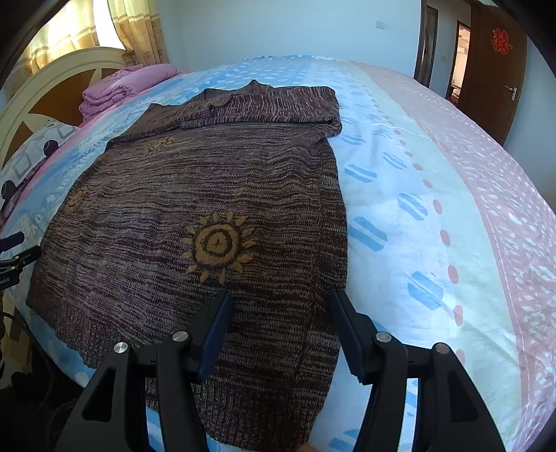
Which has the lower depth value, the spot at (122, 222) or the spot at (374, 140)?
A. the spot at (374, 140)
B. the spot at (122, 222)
B
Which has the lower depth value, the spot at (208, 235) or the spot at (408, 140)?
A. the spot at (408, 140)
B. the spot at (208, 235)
B
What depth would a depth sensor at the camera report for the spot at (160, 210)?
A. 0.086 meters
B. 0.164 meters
B
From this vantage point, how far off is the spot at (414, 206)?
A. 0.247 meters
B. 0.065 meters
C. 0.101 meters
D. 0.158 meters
D
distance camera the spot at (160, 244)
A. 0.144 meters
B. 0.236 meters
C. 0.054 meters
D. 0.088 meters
A
